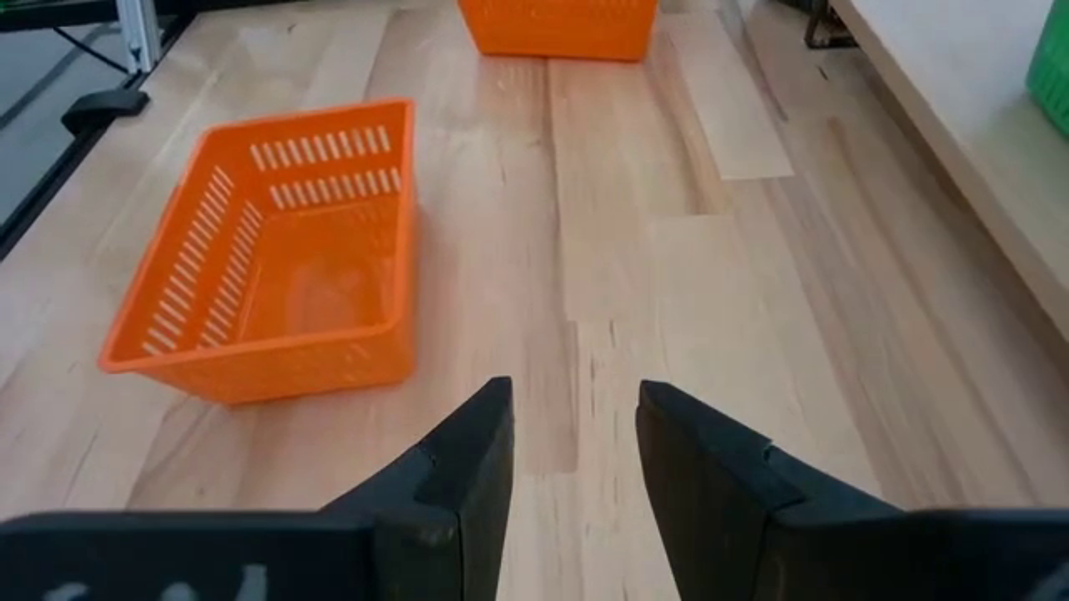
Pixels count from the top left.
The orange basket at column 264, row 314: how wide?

11.4 cm

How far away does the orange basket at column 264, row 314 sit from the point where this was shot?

27.2 cm

